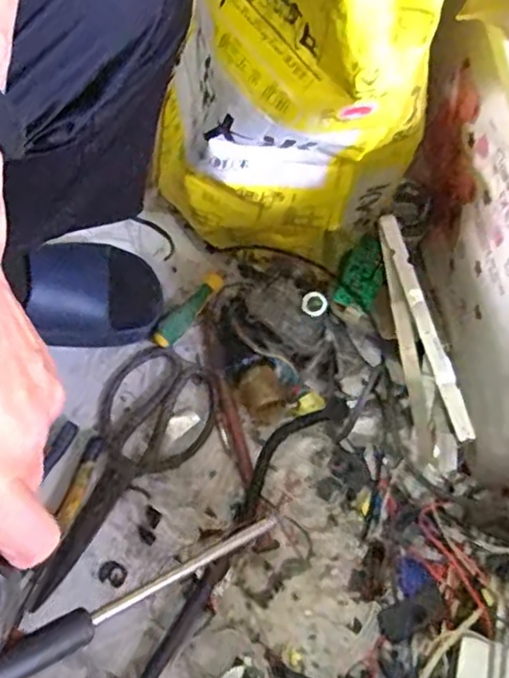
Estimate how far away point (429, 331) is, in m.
0.59
